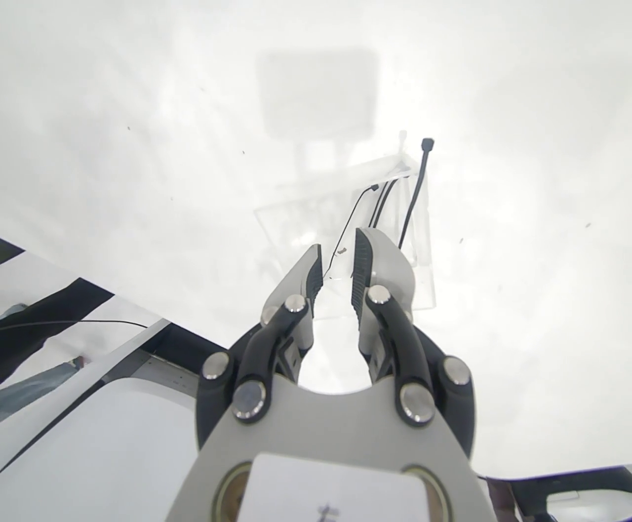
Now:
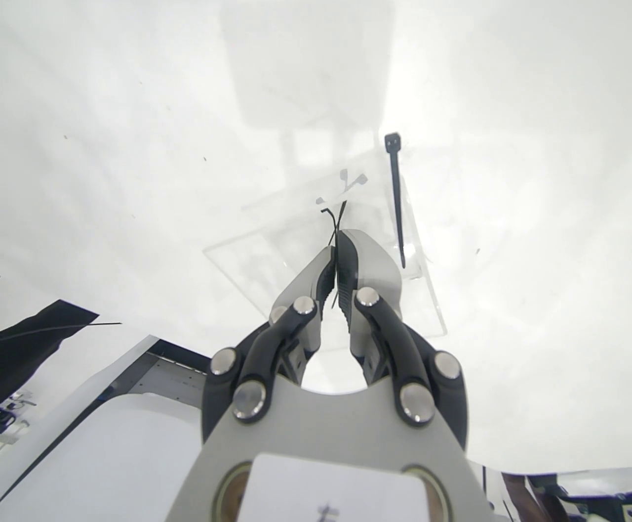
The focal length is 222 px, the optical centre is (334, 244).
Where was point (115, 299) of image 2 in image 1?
[136, 279]
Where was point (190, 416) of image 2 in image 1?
[188, 403]
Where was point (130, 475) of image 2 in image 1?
[128, 455]
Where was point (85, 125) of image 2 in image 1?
[148, 119]
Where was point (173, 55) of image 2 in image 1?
[232, 71]
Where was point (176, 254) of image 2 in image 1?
[202, 236]
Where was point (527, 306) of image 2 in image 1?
[502, 293]
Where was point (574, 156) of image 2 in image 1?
[532, 164]
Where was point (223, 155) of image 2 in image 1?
[259, 150]
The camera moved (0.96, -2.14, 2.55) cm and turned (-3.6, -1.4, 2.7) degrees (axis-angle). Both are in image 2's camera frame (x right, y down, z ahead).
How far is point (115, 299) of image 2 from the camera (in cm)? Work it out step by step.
Match in image 1: (136, 279)
Lens distortion: small
With the camera's turn undone = (136, 279) rotated by (3.6, 1.4, -2.7) degrees = (149, 273)
Parallax in x = 149 - 115 = 34 px
Pixels from centre = 149 - 334 = -185 px
Depth = (focal length * move right - pixels from centre * move ahead) / parallax = (222 * 0.96 - (-185) * 2.55) / 34 = (213.12 - (-471.75)) / 34 = 684.87 / 34 = 20.1 cm
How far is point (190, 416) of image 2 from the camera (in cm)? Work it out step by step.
Match in image 1: (188, 403)
Lens distortion: small
With the camera's turn undone = (188, 403) rotated by (3.6, 1.4, -2.7) degrees = (208, 387)
Parallax in y = 387 - 416 = -29 px
Pixels from centre = 387 - 244 = 143 px
Depth = (focal length * move down - pixels from centre * move ahead) / parallax = (222 * (-2.14) - 143 * 2.55) / (-29) = (-475.08 - 364.65) / (-29) = -839.73 / (-29) = 29.0 cm
